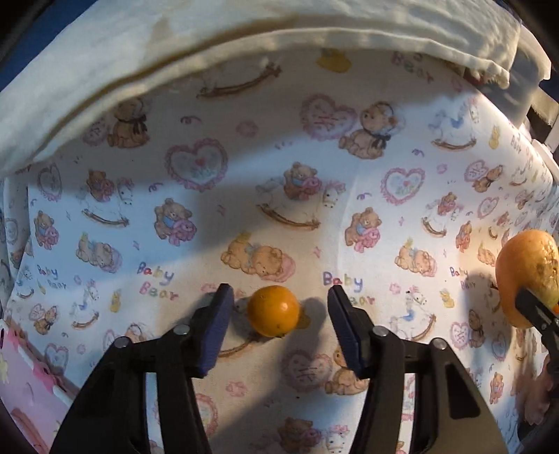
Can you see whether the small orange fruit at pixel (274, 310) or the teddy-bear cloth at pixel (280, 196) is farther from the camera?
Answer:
The teddy-bear cloth
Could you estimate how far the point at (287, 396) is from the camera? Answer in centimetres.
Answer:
About 9.2 centimeters
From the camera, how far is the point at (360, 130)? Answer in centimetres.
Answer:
About 9.7 centimeters
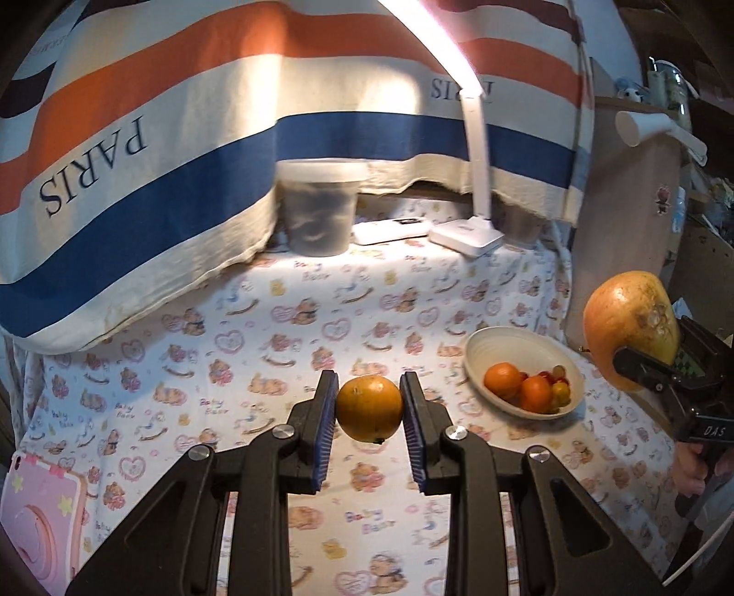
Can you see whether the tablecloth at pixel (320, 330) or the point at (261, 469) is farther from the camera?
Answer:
The tablecloth at pixel (320, 330)
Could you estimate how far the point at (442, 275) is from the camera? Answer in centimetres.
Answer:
About 36.4 centimeters
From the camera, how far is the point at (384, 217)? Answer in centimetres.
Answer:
About 42.2 centimeters
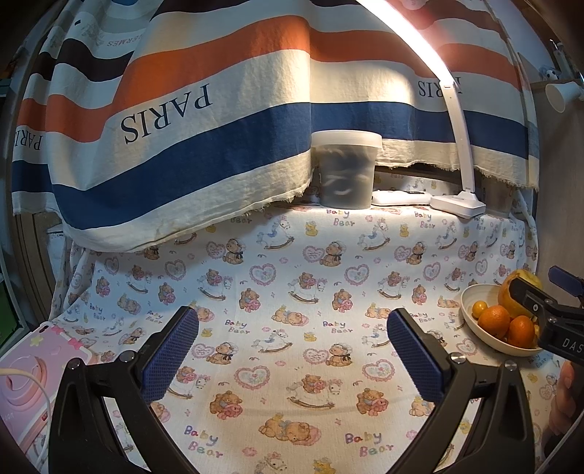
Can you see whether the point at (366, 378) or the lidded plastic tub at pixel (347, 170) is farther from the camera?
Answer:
The lidded plastic tub at pixel (347, 170)
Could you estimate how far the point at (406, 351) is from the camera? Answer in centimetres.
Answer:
About 7.9 centimeters
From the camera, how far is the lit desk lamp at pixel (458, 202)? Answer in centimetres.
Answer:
About 28.3 centimeters
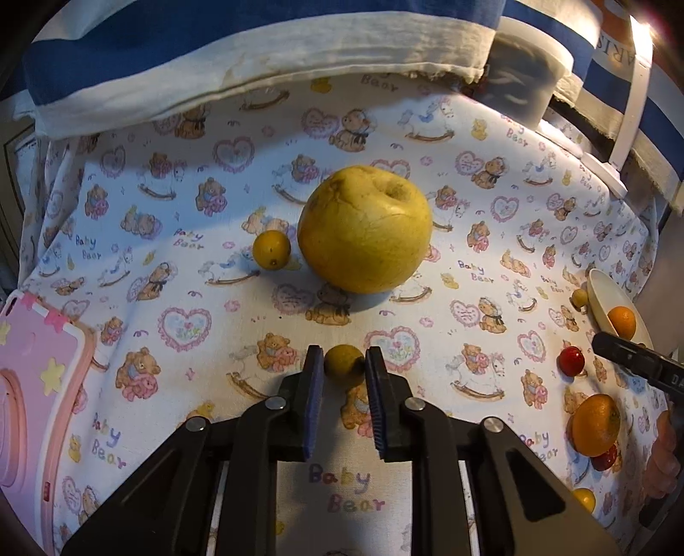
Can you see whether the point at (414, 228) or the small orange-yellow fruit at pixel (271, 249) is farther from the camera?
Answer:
The small orange-yellow fruit at pixel (271, 249)
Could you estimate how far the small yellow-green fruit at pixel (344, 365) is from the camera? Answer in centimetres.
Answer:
About 12.1 centimeters
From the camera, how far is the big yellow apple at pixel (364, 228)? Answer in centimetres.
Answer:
About 14.0 centimeters
